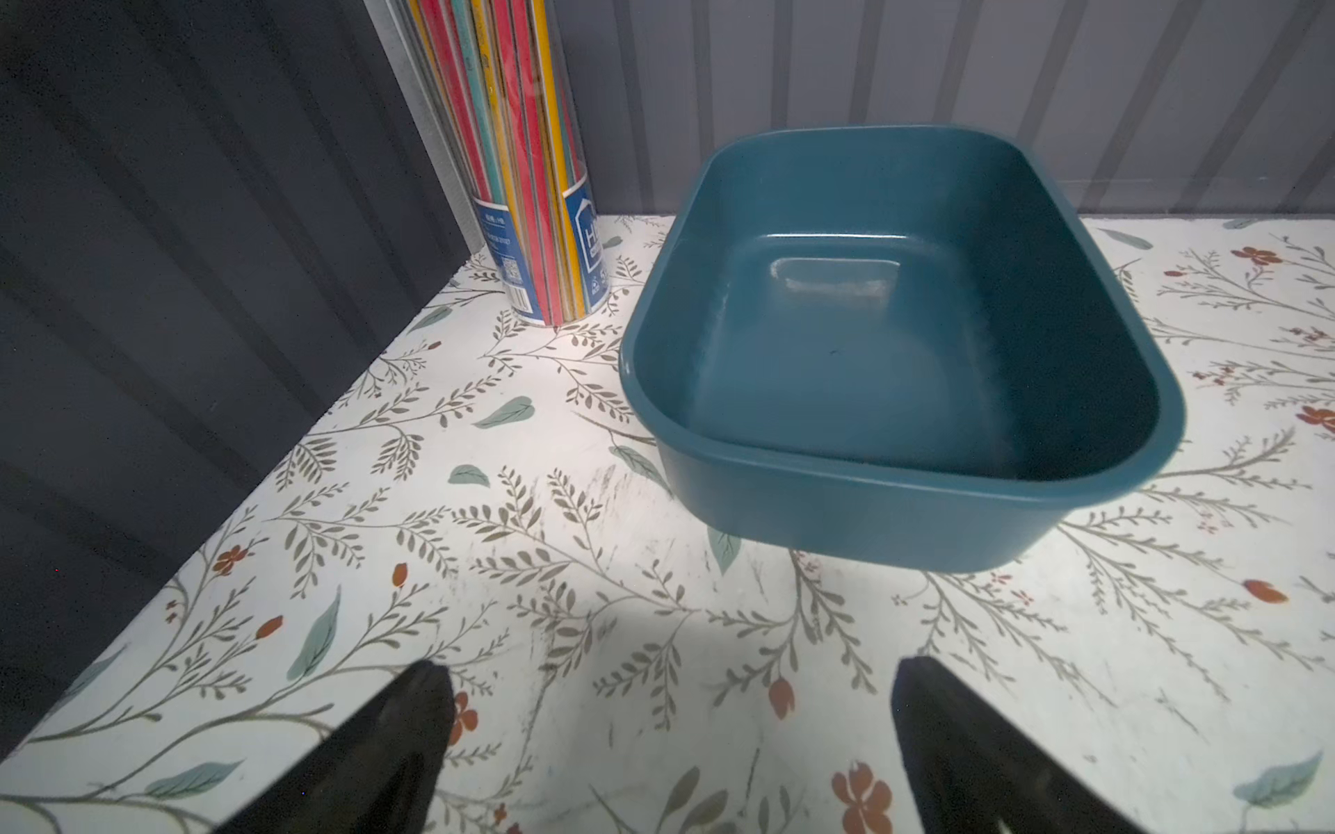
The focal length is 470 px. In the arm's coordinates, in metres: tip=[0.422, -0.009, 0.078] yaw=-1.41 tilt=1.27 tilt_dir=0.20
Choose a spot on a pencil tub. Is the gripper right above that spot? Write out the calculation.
Pencil tub: pixel (484, 47)
Going straight down, the gripper lands at: (693, 761)
Offset right in the image ≈ -0.070 m
Offset up in the image ≈ 0.216 m
Image right, in the arm's axes = (cos(yaw), sin(yaw)) = (cos(-1.41), sin(-1.41)) = (0.160, -0.987)
Image up, in the arm's axes = (-sin(yaw), cos(yaw)) = (0.987, 0.160)
Move = offset right × image right + offset up × image up = -0.070 × (0.160, -0.987) + 0.216 × (0.987, 0.160) = (0.202, 0.104) m
Goal = tip + move = (0.422, -0.009) + (0.202, 0.104) = (0.624, 0.095) m
Distance to move = √(0.202² + 0.104²) = 0.227 m
Lined up (within 0.02 m)? 0.227 ≥ 0.02, so no
